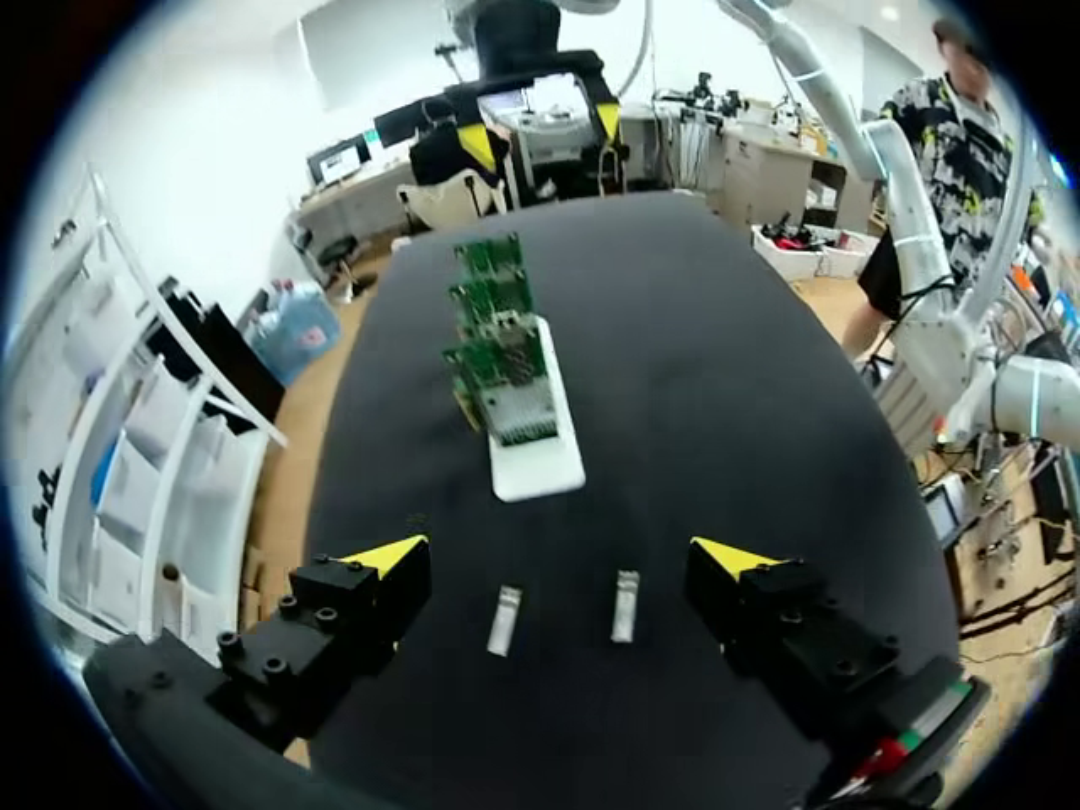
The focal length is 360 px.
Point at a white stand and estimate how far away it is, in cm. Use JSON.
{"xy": [542, 468], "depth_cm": 31.9}
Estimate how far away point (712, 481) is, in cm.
29.3
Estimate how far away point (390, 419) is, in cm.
38.2
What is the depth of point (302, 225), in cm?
205.6
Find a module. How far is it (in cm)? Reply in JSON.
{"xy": [500, 370], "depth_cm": 23.1}
